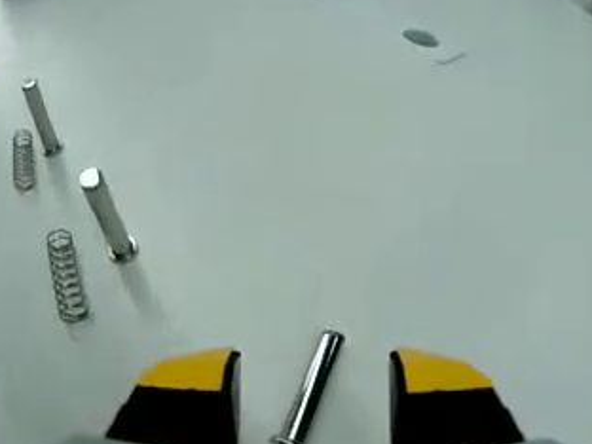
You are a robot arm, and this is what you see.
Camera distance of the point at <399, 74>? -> 33.8cm
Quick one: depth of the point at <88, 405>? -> 15.5cm
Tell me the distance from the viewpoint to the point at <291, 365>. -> 17.8cm
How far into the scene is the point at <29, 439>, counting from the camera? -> 13.7cm
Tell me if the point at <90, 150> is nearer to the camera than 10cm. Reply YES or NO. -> NO
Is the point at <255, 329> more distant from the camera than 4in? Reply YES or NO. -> YES
